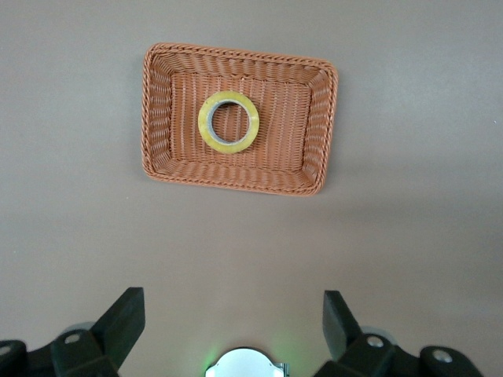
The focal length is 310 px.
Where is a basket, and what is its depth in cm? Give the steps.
Pixel: (291, 89)
Opposite edges: (142, 109), (332, 130)
Apparent size = √((332 - 142)² + (130 - 109)²) = 191 px
Actual size ≈ 34.5 cm
Distance = focal length × actual size / apparent size = 310 × 34.5 / 191 = 56.0 cm
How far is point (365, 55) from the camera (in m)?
0.581
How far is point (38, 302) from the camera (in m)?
0.704
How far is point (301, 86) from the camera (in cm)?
59.0
